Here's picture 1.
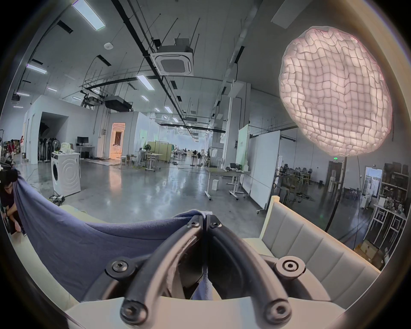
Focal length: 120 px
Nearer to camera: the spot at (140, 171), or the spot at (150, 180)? the spot at (150, 180)
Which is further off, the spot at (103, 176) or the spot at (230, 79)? the spot at (230, 79)
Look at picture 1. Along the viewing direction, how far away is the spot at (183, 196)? around 2.89 m
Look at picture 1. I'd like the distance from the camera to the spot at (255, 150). around 3.32 m
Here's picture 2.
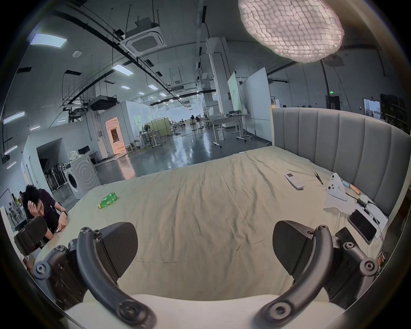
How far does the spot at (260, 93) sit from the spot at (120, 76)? around 6.99 m
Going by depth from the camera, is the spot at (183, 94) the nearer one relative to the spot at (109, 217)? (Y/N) N
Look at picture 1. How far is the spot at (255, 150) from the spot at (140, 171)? around 4.46 m
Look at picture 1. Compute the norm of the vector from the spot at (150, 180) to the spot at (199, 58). around 5.03 m
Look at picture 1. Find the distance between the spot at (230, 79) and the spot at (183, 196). around 5.51 m
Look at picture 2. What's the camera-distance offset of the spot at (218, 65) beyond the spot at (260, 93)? around 2.19 m
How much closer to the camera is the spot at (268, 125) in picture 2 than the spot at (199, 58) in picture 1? 1.11 m
